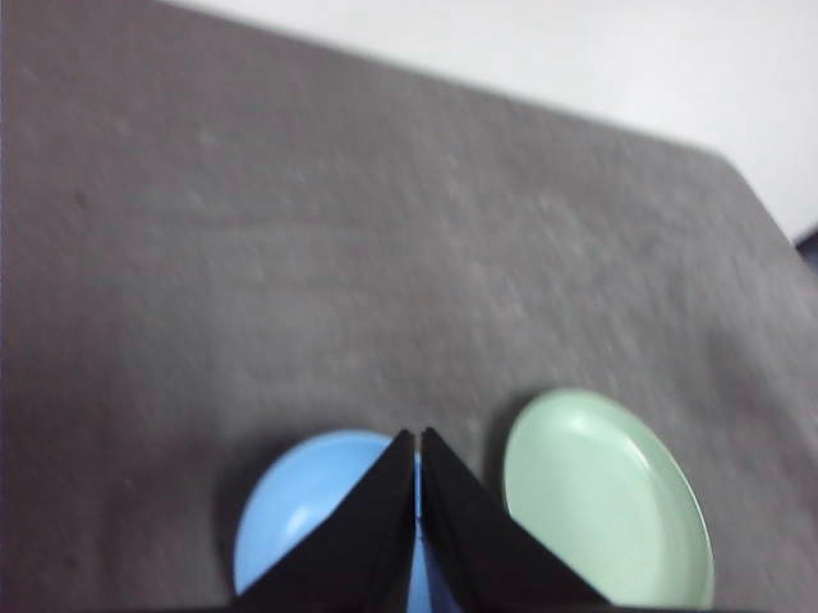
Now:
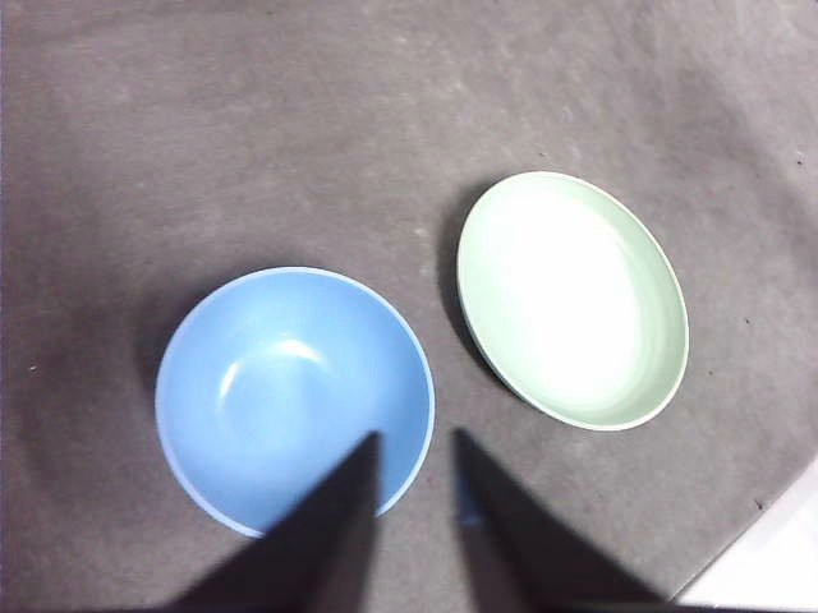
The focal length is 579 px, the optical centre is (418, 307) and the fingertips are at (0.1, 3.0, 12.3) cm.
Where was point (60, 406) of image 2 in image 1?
[141, 523]
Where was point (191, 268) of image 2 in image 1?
[278, 421]
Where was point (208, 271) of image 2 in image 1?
[292, 425]
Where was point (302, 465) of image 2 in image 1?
out of view
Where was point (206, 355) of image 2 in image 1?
[283, 503]
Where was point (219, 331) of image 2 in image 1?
[297, 484]
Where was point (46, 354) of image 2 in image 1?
[142, 473]
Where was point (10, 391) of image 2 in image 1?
[104, 500]
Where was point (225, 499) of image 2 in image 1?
out of view
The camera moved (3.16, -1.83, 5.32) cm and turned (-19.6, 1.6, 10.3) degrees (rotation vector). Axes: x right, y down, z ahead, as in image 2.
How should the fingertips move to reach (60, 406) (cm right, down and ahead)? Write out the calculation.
Match in image 1: (141, 523)
Lens distortion: small
With the camera's turn undone = (141, 523) rotated by (19.6, -1.6, -10.3) degrees = (166, 361)
Parallax in x = 166 − 60 = 106 px
Pixels from centre = 166 − 418 = -252 px
Depth = (focal length × move right − pixels from centre × move ahead) ÷ parallax = (579 × 3.16 − (-252) × 5.32) ÷ 106 = (1829.64 − (-1340.64)) ÷ 106 = 3170.28 ÷ 106 = 29.9 cm
Right of the camera ≈ -18.3 cm
Down from the camera ≈ 5.1 cm
Offset = (right, down, depth) − fingertips = (-18.3, 5.1, 29.9) − (0.1, 3.0, 12.3) = (-18.4, 2.1, 17.6) cm
Is that point where the fingertips would close? no
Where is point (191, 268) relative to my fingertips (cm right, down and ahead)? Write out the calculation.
Match in image 1: (278, 421)
Lens distortion: small
With the camera's turn undone = (278, 421) rotated by (19.6, -1.6, -10.3) degrees = (268, 247)
Parallax in x = 268 − 191 = 77 px
Pixels from centre = 268 − 418 = -150 px
Depth = (focal length × move right − pixels from centre × move ahead) ÷ parallax = (579 × 3.16 − (-150) × 5.32) ÷ 77 = (1829.64 − (-798)) ÷ 77 = 2627.64 ÷ 77 = 34.1 cm
Right of the camera = (x − centre x) × depth ÷ focal length = (191 − 418) × 34.1 ÷ 579 = -13.4 cm
Down from the camera = (y − centre y) × depth ÷ focal length = (268 − 307) × 34.1 ÷ 579 = -2.3 cm
Offset = (right, down, depth) − fingertips = (-13.4, -2.3, 34.1) − (0.1, 3.0, 12.3) = (-13.5, -5.3, 21.8) cm
Is that point where the fingertips would close? no
